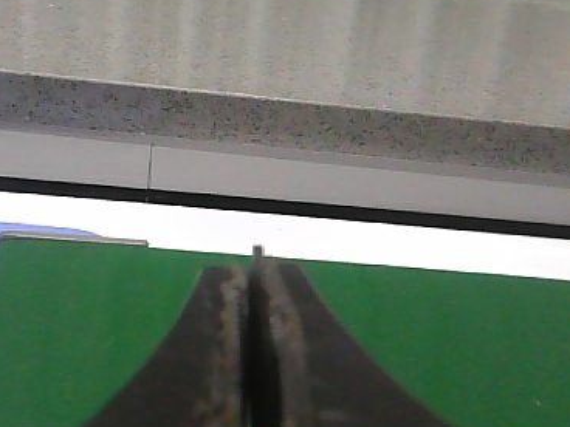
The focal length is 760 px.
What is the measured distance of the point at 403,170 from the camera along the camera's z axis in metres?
0.59

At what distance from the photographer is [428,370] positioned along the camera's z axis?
340 millimetres

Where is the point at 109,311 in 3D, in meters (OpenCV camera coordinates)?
(-0.078, 0.043, 0.340)

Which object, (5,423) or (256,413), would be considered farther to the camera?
(5,423)

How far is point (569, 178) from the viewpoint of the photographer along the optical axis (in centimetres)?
60.0

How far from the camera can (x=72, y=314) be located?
33.4 cm

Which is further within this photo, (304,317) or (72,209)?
(72,209)

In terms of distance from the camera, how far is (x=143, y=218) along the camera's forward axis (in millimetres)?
558

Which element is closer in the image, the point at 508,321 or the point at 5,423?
the point at 5,423

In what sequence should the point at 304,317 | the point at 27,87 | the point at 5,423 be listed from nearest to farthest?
the point at 304,317
the point at 5,423
the point at 27,87

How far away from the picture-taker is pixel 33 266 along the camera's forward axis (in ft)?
1.18

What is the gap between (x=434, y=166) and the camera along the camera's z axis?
58.7cm

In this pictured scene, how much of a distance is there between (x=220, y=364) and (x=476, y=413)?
25.8cm

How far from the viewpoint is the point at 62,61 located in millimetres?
564

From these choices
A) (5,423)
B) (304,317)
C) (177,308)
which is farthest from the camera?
(177,308)

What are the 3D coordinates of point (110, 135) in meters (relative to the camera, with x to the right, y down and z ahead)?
(-0.129, -0.058, 0.558)

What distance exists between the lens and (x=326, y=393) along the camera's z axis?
7.7 centimetres

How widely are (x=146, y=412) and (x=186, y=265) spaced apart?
12.19 inches

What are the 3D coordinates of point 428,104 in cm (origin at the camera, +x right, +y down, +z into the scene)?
(10.9, -8.4, 58.4)

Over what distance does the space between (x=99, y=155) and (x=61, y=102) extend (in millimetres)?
51

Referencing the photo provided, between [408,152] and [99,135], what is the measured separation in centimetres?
23.1

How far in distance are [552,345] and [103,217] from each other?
31.8 centimetres

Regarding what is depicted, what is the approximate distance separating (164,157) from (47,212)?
3.73 inches
